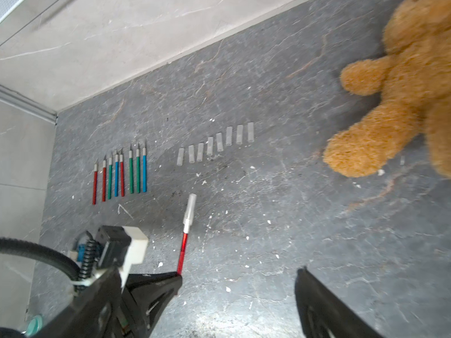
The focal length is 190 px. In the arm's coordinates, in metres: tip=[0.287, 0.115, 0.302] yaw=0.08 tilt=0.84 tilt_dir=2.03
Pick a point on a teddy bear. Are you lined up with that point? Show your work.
Teddy bear: at (434, 94)
Going straight down, the gripper lands at: (270, 243)
Gap right in the image ~ 0.226 m
Gap up in the image ~ 0.181 m
Image right, in the arm's axes = (cos(yaw), sin(yaw)) = (cos(0.08), sin(0.08)) = (0.997, 0.080)
Image up, in the arm's axes = (-sin(yaw), cos(yaw)) = (-0.080, 0.997)
Move = gap right * image right + gap up * image up = 0.226 * (0.997, 0.080) + 0.181 * (-0.080, 0.997) = (0.211, 0.199) m
Goal = tip + move = (0.287, 0.115) + (0.211, 0.199) = (0.498, 0.314) m
Distance to move = sqrt(0.211**2 + 0.199**2) = 0.290 m
Lined up (within 0.02 m)? 0.290 >= 0.02, so no
